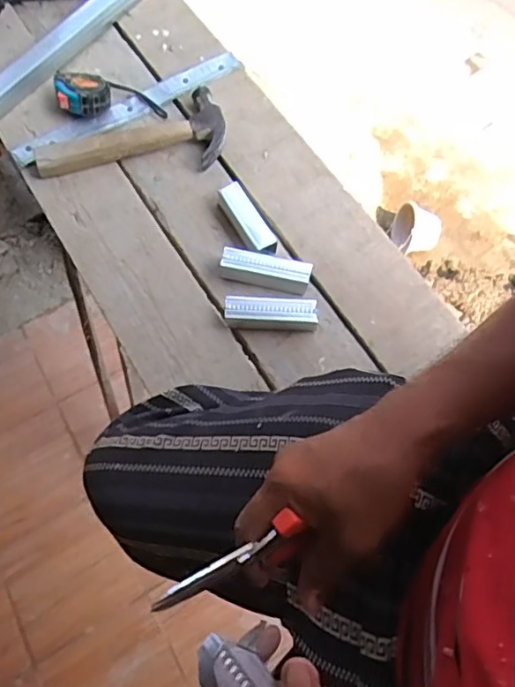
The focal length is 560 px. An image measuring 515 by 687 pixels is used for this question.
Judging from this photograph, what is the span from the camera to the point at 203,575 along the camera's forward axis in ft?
1.131

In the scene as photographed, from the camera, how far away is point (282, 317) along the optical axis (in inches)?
25.22

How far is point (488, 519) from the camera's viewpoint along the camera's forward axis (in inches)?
13.58

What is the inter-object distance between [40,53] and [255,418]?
0.650 meters

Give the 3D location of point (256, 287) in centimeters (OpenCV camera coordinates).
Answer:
(-0.1, -6.8, 67.9)

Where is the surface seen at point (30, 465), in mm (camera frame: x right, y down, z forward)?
(-828, 443, 2104)

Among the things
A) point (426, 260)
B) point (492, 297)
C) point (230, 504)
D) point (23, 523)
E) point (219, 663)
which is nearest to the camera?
point (219, 663)

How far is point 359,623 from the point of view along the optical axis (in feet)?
1.443

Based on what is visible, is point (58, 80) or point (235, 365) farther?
point (58, 80)

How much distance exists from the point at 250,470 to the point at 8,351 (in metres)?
2.069

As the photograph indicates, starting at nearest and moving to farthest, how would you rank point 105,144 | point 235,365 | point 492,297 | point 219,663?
1. point 219,663
2. point 235,365
3. point 105,144
4. point 492,297

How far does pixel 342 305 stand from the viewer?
0.668 m

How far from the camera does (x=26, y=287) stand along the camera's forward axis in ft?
7.685

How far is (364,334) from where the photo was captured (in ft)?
2.139

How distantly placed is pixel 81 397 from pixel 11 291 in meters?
0.552

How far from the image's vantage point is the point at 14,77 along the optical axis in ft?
2.574

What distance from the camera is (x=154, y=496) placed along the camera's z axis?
0.506 m

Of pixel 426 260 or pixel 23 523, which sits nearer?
pixel 23 523

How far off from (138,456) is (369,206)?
2533 mm

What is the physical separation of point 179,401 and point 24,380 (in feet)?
5.618

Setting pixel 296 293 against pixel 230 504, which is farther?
pixel 296 293

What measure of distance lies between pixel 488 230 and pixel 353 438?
2577 millimetres

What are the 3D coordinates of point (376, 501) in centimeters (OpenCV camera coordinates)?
(7.4, 9.7, 35.3)
